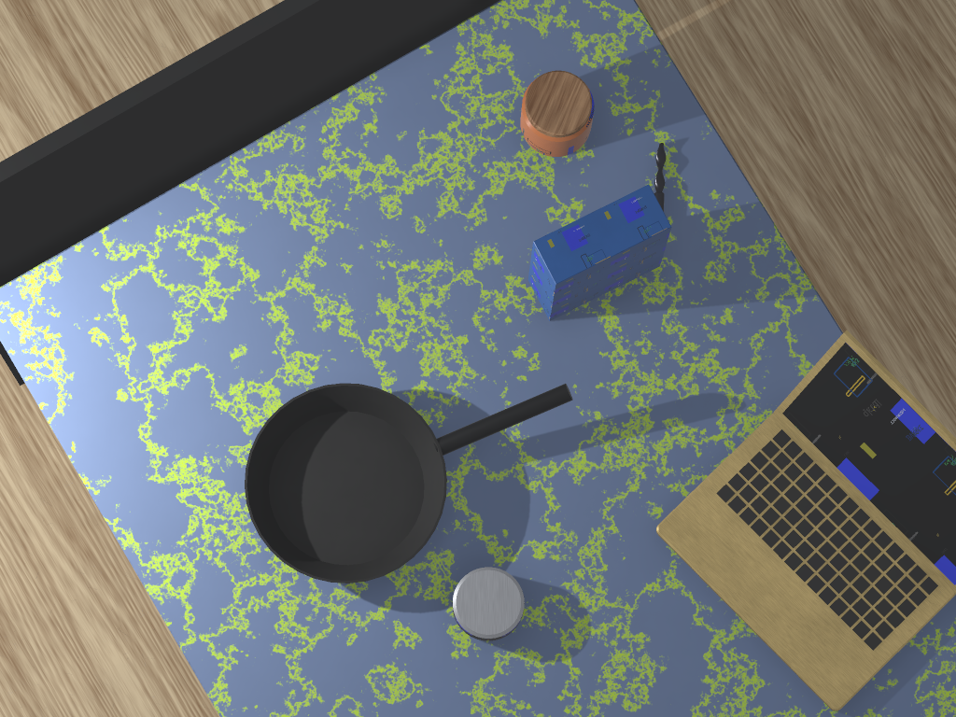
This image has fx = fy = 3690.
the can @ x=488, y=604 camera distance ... 4.4 m.
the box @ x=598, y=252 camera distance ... 4.2 m.
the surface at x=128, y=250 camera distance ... 4.5 m.
